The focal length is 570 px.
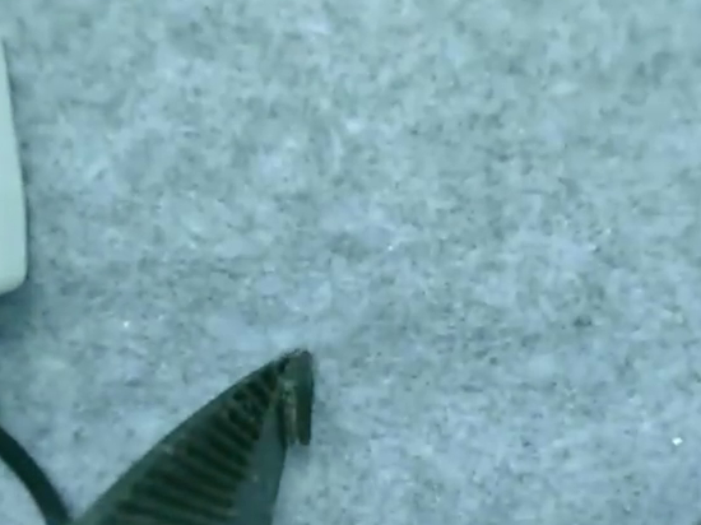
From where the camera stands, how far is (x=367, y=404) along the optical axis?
0.393 feet

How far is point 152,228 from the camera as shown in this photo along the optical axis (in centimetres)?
11.4

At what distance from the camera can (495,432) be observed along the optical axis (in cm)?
12.2

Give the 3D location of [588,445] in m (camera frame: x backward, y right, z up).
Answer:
(-0.124, 0.051, -0.039)

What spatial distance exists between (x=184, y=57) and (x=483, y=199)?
6.6 cm

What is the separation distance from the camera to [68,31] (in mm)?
110

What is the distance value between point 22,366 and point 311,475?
6.1 cm

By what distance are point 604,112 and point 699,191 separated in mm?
27

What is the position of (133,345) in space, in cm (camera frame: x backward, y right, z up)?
(-11.5, -4.3, -1.7)

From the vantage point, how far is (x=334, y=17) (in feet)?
0.37

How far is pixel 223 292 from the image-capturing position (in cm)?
11.6

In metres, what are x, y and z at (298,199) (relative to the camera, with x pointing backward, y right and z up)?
(-0.115, -0.010, 0.013)

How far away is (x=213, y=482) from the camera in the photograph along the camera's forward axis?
0.09m

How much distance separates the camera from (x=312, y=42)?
11.3 cm

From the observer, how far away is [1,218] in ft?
0.34

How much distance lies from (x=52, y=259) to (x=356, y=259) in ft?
0.19

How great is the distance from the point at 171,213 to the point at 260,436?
47 millimetres
